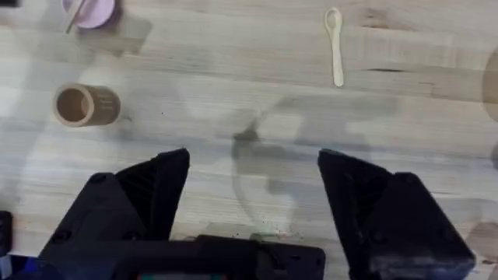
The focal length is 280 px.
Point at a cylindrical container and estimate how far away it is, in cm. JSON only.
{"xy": [87, 104], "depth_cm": 41.4}
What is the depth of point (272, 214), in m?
0.438
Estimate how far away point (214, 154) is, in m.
0.433
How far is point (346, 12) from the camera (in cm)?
40.8
